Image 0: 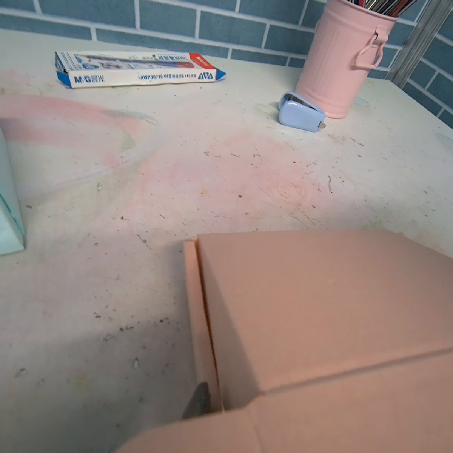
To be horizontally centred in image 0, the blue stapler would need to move left.
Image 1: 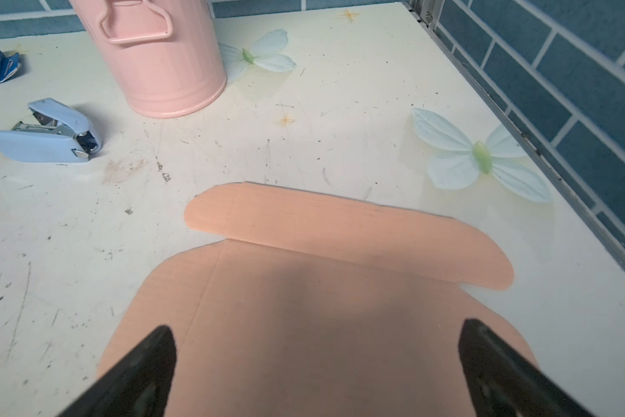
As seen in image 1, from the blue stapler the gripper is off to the right.
